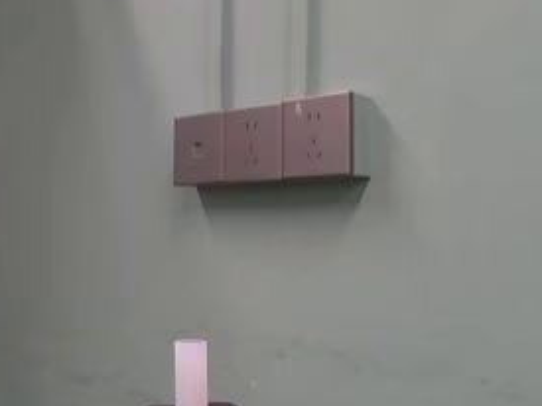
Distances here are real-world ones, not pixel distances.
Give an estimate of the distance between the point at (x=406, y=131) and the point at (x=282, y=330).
26.1 centimetres.

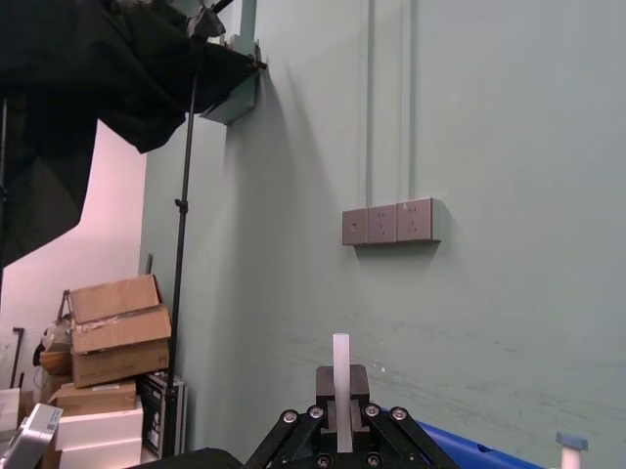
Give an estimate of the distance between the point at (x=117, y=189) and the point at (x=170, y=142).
54.6 centimetres.

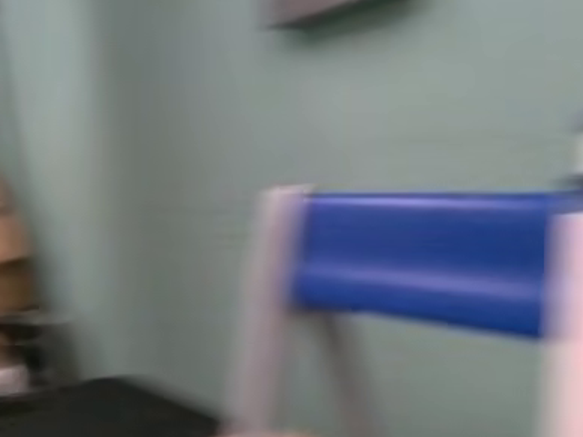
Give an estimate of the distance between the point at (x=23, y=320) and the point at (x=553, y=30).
160.2 centimetres.

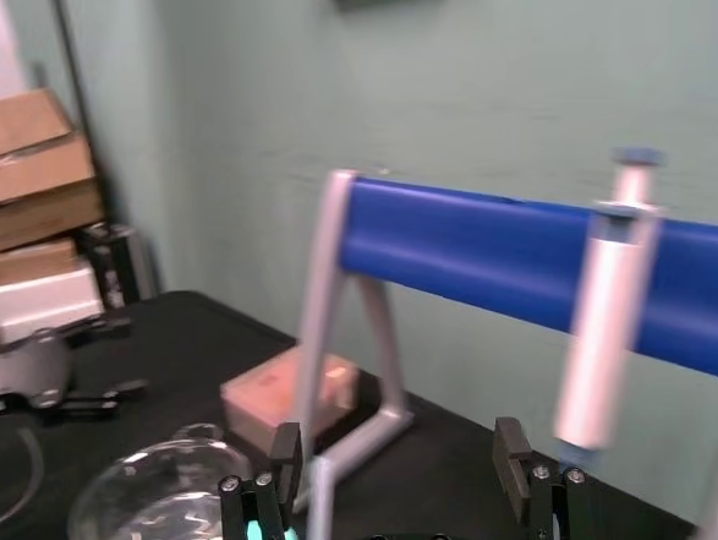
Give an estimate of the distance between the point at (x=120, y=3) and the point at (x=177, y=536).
144.5 centimetres.

